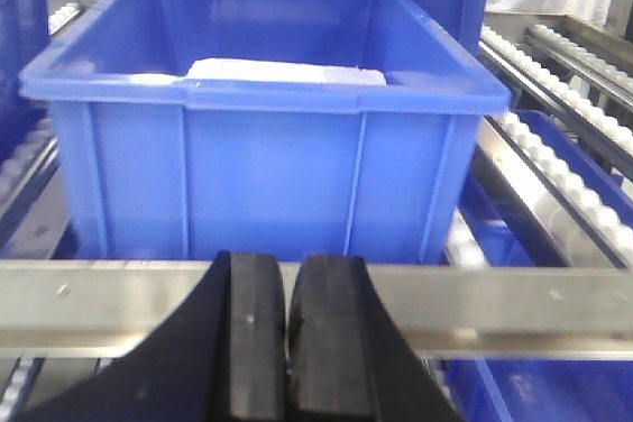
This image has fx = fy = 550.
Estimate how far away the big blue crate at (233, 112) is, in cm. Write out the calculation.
True size ≈ 32.1 cm
Edges: (49, 109), (479, 116)
Apparent size = √((479 − 49)² + (116 − 109)²) = 430 px
Distance = focal length × true size / apparent size = 550 × 32.1 / 430 = 41.1 cm
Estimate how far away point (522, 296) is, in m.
0.463
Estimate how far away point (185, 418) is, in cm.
6.6
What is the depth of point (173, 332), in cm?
8.8
